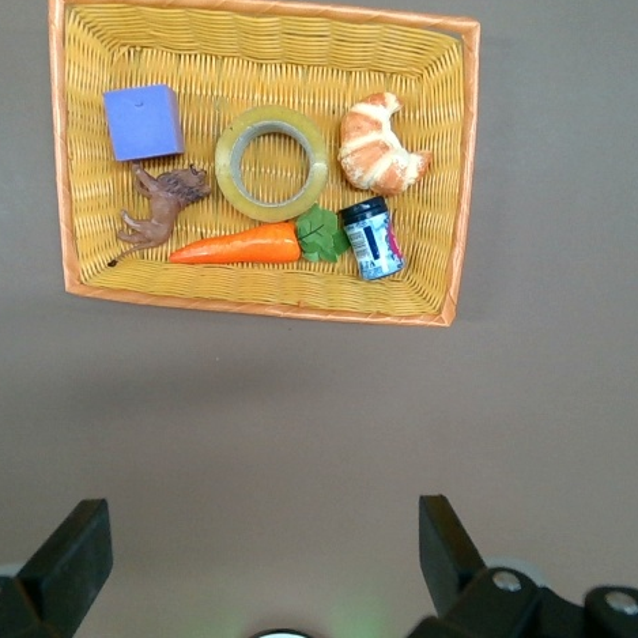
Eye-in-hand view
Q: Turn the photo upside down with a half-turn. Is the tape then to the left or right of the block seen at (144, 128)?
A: left
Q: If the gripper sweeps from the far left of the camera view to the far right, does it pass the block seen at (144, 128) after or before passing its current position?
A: before
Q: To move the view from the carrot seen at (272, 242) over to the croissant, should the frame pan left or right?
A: right
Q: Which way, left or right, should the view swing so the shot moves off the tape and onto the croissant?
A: right
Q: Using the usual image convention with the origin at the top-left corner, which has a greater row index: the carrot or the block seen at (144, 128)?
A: the carrot
